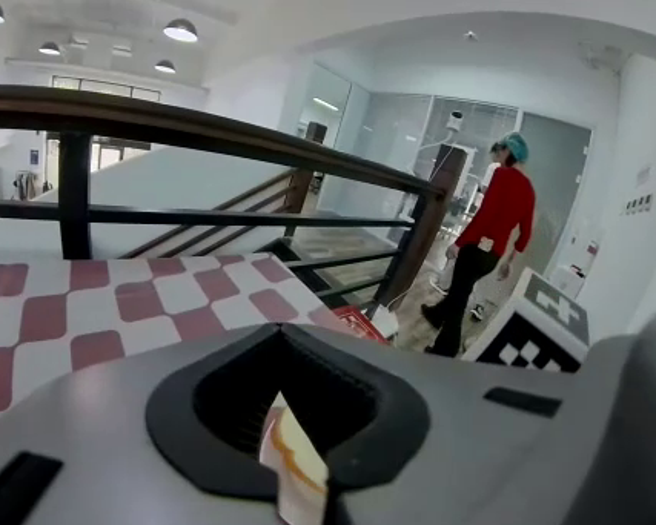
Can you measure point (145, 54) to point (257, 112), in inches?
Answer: roughly 150.9 in
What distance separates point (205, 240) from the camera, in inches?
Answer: It's roughly 71.8 in from the lens.
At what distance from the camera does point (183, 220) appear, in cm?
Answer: Around 44.1 cm.
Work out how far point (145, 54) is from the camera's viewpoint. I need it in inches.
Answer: Depth: 112.1 in.
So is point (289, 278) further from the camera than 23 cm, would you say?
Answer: Yes
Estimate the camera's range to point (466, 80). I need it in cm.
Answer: The depth is 225.2 cm.
